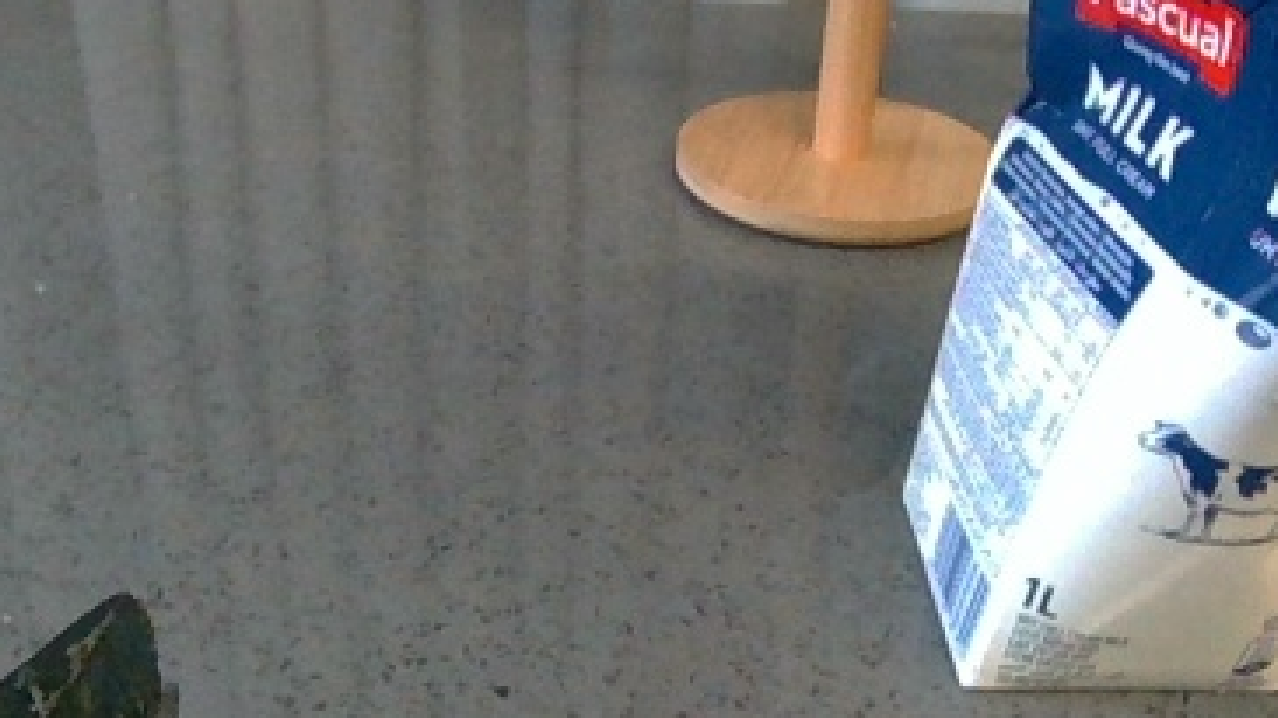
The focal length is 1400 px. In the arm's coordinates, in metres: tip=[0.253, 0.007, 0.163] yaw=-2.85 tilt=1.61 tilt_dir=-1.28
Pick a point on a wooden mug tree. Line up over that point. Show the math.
Wooden mug tree: pixel (842, 162)
Spot straight below the gripper: below the picture
Error right in the picture ≈ 0.088 m
Error up in the picture ≈ 0.407 m
Picture right, in the arm's axes = (cos(yaw), sin(yaw)) = (cos(-2.85), sin(-2.85)) = (-0.958, -0.287)
Picture up, in the arm's axes = (-sin(yaw), cos(yaw)) = (0.287, -0.958)
Move = error right · picture right + error up · picture up = 0.088 · (-0.958, -0.287) + 0.407 · (0.287, -0.958) = (0.033, -0.415) m
Target = tip + move = (0.253, 0.007) + (0.033, -0.415) = (0.286, -0.408) m
Length of the move = √(0.033² + (-0.415)²) = 0.416 m
Lined up already (within 0.02 m)? 0.416 ≥ 0.02, so no
